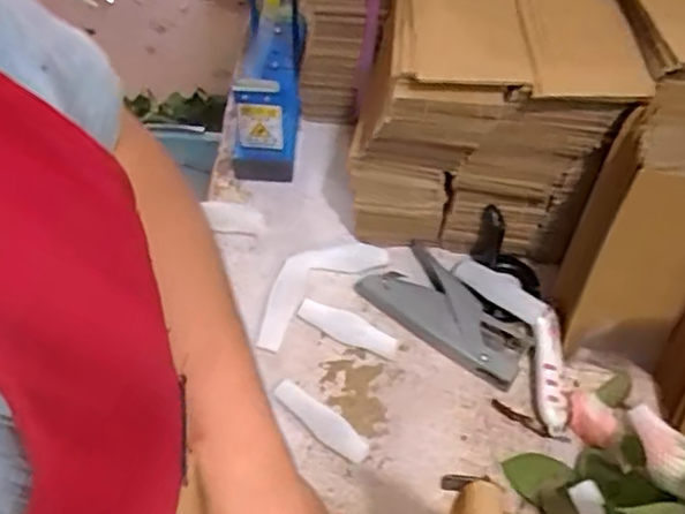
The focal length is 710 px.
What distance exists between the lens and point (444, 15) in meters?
0.54

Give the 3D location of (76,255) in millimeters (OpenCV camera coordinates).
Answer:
(-91, -1, 242)

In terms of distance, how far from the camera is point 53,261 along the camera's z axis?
0.752 feet

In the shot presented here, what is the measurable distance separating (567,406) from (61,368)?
46.2cm

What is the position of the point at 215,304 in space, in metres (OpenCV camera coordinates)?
(-0.070, 0.026, 0.390)

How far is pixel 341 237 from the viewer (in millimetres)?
667

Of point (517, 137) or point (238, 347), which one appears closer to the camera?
point (238, 347)

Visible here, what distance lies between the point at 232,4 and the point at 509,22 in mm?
1795

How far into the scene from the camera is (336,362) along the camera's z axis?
0.60 m

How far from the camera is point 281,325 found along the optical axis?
2.027 ft

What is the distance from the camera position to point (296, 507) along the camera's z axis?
1.239 feet

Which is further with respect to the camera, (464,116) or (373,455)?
(373,455)

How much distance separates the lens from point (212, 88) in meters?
2.05

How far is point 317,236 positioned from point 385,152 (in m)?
0.14

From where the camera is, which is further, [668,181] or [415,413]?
[415,413]

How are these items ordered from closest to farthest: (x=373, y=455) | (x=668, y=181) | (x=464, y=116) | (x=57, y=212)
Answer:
1. (x=57, y=212)
2. (x=668, y=181)
3. (x=464, y=116)
4. (x=373, y=455)

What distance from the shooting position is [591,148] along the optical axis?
0.54m

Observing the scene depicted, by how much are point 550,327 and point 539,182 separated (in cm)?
12.4

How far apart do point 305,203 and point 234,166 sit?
8.0 cm

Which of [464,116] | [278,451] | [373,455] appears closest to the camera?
[278,451]

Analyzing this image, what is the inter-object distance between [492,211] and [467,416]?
174 millimetres

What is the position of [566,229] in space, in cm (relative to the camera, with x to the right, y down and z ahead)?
(19.4, -2.3, 61.3)

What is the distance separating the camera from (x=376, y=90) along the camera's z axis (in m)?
0.53
